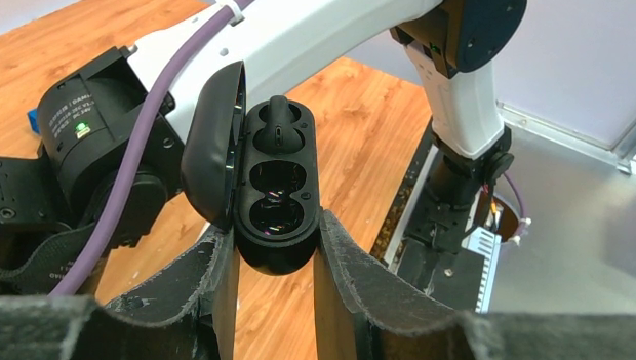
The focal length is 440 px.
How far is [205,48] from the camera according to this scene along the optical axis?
0.218 m

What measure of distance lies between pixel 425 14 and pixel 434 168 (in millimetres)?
403

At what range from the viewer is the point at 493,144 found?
0.512 meters

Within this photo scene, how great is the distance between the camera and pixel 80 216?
0.701 ft

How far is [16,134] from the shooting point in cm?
55.8

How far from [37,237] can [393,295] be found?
20.6cm

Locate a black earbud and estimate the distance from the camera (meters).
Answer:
(279, 122), 0.138 meters

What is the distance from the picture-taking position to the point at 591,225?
0.664 m

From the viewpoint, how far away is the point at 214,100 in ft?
0.408

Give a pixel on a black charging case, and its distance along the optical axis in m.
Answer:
(279, 183), 0.134 m

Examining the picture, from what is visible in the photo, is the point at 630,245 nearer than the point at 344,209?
No

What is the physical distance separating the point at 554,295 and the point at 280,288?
0.570m

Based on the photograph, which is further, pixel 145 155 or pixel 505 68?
pixel 505 68

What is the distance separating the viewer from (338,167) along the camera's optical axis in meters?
0.640

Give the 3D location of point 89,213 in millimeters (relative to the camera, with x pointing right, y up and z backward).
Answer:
(-113, -17, -211)

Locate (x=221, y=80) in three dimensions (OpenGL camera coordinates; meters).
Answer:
(-0.030, 0.030, -0.132)

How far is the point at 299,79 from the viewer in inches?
9.87

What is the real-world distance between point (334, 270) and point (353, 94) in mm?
705

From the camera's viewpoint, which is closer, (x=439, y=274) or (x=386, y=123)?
(x=439, y=274)
